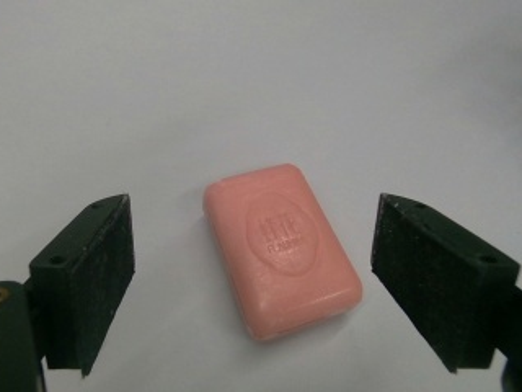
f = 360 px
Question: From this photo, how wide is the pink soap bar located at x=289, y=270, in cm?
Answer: 5.2

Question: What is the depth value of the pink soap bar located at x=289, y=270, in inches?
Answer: 6.0

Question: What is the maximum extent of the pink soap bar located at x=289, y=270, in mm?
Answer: 74

